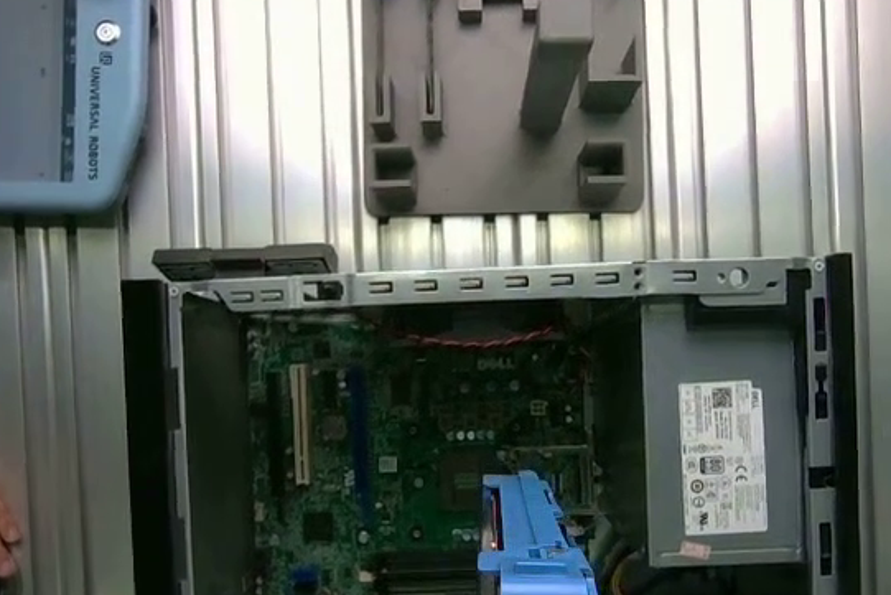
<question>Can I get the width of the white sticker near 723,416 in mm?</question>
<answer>It's about 41 millimeters across.</answer>
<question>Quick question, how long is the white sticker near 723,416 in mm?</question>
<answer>I'd guess 77 millimeters.</answer>
